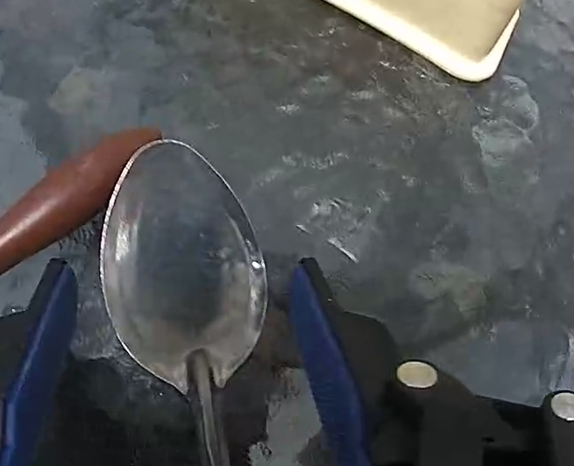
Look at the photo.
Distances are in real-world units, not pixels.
As the crow flies, the point at x=535, y=419 to the point at x=554, y=292 is 7.8 cm.
The point at x=69, y=433 has a depth from the camera of 11.3 cm.
The depth of the point at x=62, y=82 is 15.2 cm.
Of the two, the point at x=535, y=419 and the point at x=308, y=424, the one nearest the camera is the point at x=535, y=419.
The distance separating the point at x=62, y=82 and the point at x=433, y=172 is roughly 11.8 cm.
The z-distance from the camera to the point at x=433, y=172 is 16.0 cm.
In the real scene, the point at x=71, y=126 and the point at x=308, y=424 are separated by 10.6 cm, point to point.
The camera sees the point at x=554, y=292 at a depth of 15.0 cm.
